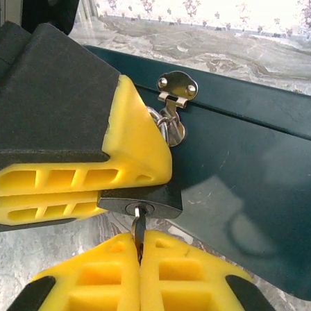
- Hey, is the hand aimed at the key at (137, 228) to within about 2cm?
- yes
